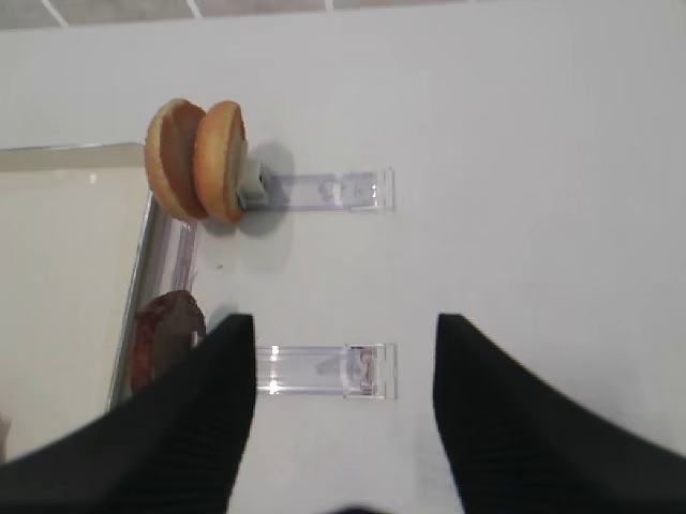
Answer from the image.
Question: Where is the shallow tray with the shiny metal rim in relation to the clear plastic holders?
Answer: The tray is to the left of the clear plastic holders.

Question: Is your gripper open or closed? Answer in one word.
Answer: Open

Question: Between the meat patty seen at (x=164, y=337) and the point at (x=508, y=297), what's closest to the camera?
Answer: the meat patty seen at (x=164, y=337)

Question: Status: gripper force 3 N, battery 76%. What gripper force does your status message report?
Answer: 3 N

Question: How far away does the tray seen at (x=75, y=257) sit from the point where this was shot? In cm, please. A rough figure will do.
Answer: approximately 44 centimeters

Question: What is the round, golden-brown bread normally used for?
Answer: Making a burger or sandwich

